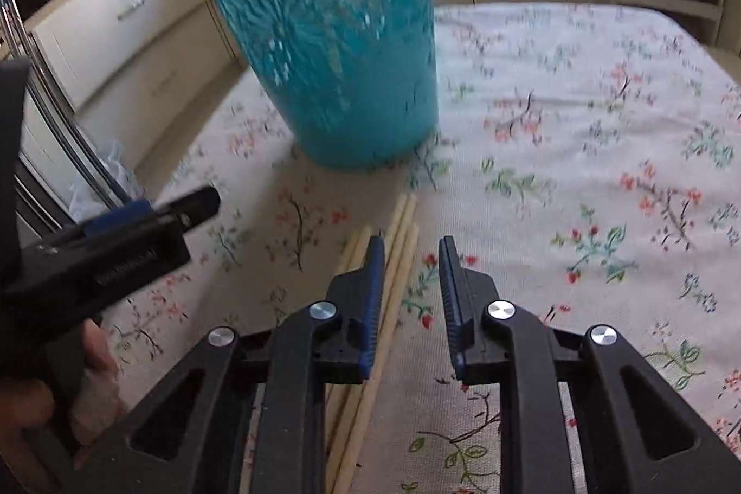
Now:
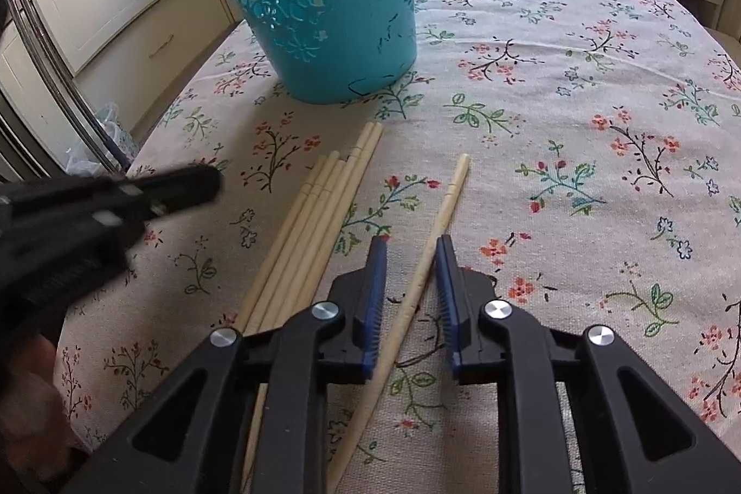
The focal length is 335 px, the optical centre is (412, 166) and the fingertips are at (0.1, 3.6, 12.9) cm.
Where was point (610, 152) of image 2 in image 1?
[639, 213]
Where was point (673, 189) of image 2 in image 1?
[698, 244]
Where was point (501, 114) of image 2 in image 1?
[531, 180]
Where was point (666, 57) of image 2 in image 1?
[682, 99]
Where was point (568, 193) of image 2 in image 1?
[602, 261]
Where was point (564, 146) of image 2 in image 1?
[595, 211]
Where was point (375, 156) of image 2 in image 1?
[411, 232]
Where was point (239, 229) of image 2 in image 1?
[272, 309]
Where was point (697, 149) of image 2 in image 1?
[718, 198]
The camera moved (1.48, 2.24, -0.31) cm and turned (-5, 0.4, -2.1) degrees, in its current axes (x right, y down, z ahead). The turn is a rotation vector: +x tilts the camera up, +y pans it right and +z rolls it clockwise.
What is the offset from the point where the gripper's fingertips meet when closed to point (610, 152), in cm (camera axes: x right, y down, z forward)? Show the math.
Match in image 1: (639, 213)
Lens distortion: too large to triangulate
Estimated depth ≈ 14.5 cm
Right of the camera ≈ 9.8 cm
Down from the camera ≈ -0.7 cm
Offset = (right, down, depth) − fingertips = (9.8, -0.7, 14.5) − (0.1, 3.6, 12.9) = (9.7, -4.3, 1.6) cm
Between the fingers? no
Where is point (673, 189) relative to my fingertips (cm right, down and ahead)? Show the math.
Match in image 1: (698, 244)
Lens distortion: too large to triangulate
Estimated depth ≈ 12.4 cm
Right of the camera ≈ 12.5 cm
Down from the camera ≈ 1.1 cm
Offset = (right, down, depth) − fingertips = (12.5, 1.1, 12.4) − (0.1, 3.6, 12.9) = (12.4, -2.5, -0.5) cm
Between the fingers? no
